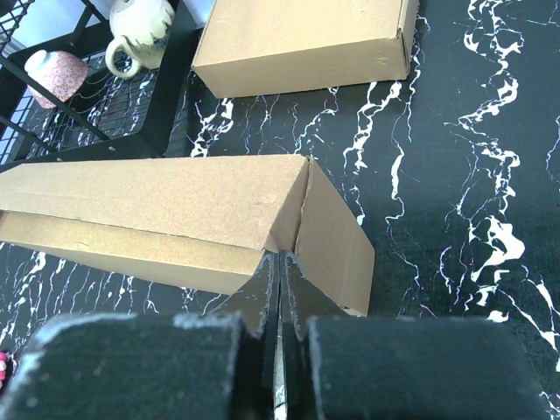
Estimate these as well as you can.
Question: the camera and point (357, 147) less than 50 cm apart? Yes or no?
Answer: yes

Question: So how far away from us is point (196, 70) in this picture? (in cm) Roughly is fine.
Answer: Point (196, 70) is at a depth of 44 cm.

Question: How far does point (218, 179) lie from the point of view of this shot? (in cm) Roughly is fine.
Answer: Point (218, 179) has a depth from the camera of 18 cm.

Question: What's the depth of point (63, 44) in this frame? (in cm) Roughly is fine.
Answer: From the viewpoint of this photo, point (63, 44) is 64 cm away.

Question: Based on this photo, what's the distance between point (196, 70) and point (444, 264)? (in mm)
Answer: The Euclidean distance from point (196, 70) to point (444, 264) measures 370 mm.

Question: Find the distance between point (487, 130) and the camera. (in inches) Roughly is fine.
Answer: The camera sees point (487, 130) at a depth of 12 in.

